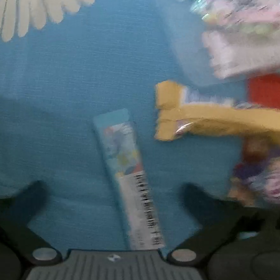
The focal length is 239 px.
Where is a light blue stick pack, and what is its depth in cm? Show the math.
Position in the image: (127, 170)
Edges: (114, 186), (145, 177)
Size in pixels = sqrt((145 - 114)**2 + (186 - 177)**2) = 32 px
True size ~ 2.1 cm
Depth = focal length * true size / size in pixels = 239 * 2.1 / 32 = 15.7 cm
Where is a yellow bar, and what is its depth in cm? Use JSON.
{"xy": [234, 125], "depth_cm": 14.3}
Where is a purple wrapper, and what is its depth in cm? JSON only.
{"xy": [269, 183], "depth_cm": 14.3}
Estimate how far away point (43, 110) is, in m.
0.158
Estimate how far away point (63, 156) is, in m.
0.152
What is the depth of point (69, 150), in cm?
15.3
